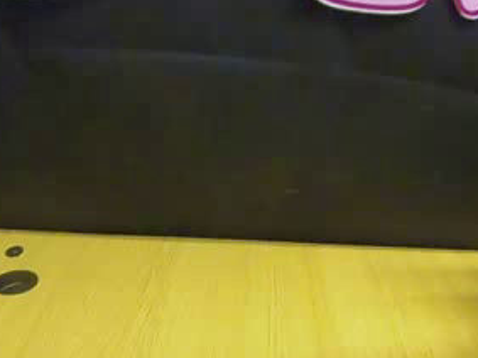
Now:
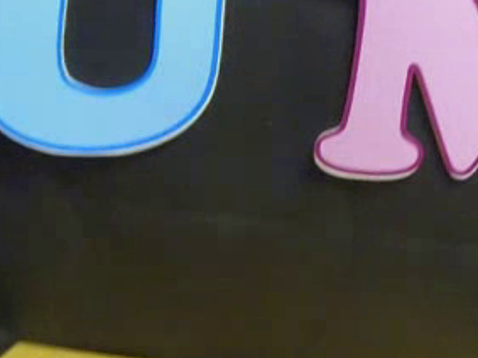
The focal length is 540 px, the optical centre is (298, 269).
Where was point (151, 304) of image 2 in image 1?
[114, 171]
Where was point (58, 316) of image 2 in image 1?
[9, 194]
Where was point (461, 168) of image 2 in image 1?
[472, 7]
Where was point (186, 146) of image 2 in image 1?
out of view
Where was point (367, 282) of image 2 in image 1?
[363, 140]
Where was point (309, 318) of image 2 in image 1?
[297, 181]
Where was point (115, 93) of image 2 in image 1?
out of view
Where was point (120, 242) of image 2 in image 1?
[79, 99]
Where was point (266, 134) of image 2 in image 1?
out of view
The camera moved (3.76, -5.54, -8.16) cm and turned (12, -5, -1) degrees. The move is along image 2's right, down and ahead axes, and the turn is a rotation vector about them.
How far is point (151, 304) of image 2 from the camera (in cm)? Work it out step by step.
Match in image 1: (114, 171)
Lens distortion: too large to triangulate
Estimated depth ≈ 68.1 cm
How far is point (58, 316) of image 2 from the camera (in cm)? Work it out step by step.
Match in image 1: (9, 194)
Lens distortion: too large to triangulate
Estimated depth ≈ 68.8 cm
